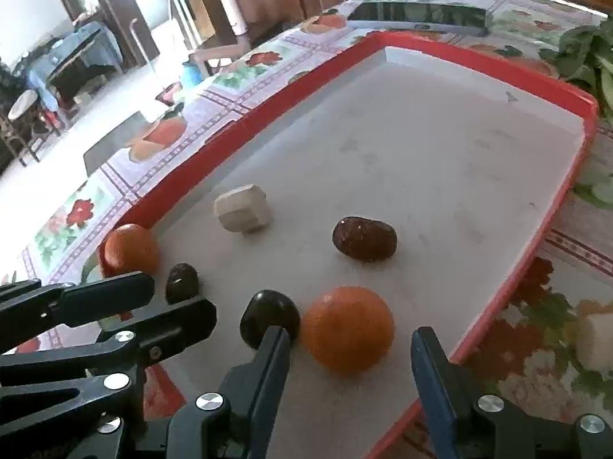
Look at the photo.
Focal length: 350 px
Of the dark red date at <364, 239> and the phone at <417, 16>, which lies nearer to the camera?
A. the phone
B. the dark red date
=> B
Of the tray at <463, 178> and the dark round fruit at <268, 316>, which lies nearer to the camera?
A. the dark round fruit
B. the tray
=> A
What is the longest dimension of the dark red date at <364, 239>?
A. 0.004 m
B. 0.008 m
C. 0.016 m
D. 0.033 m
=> D
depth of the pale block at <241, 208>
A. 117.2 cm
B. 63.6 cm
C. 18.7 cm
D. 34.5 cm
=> C
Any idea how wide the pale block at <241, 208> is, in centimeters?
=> 3.0 cm
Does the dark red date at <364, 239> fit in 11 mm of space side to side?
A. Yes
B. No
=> B
